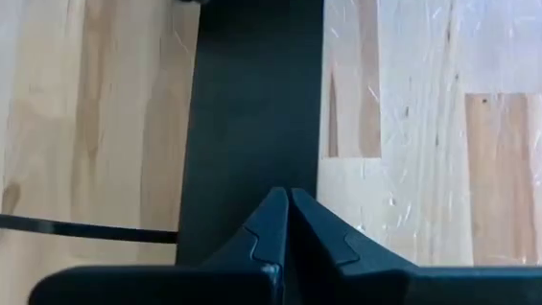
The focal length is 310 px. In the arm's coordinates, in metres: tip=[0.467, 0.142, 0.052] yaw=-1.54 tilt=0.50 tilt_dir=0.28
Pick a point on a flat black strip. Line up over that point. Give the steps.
Flat black strip: pixel (254, 102)
Going straight down, the gripper lands at: (293, 198)
Error right in the image ≈ -0.018 m
Error up in the image ≈ 0.047 m
Image right, in the arm's axes = (cos(yaw), sin(yaw)) = (cos(-1.54), sin(-1.54)) = (0.031, -1.000)
Image up, in the arm's axes = (-sin(yaw), cos(yaw)) = (1.000, 0.031)
Move = error right × image right + error up × image up = -0.018 × (0.031, -1.000) + 0.047 × (1.000, 0.031) = (0.046, 0.019) m
New position = tip + move = (0.467, 0.142) + (0.046, 0.019) = (0.513, 0.161) m
Length of the move = √(0.046² + 0.019²) = 0.050 m
Already lined up (within 0.02 m)? 0.050 ≥ 0.02, so no
